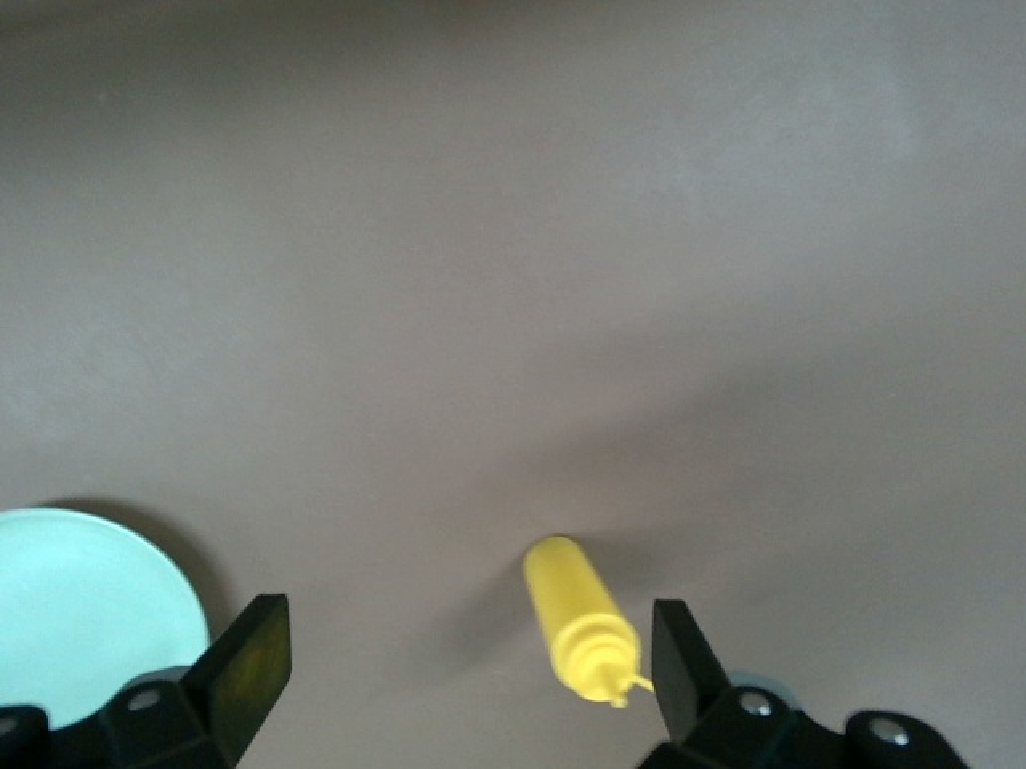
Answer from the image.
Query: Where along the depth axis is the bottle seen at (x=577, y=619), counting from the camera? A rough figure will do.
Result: 0.34 meters
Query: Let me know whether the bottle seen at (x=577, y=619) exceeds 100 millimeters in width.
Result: no
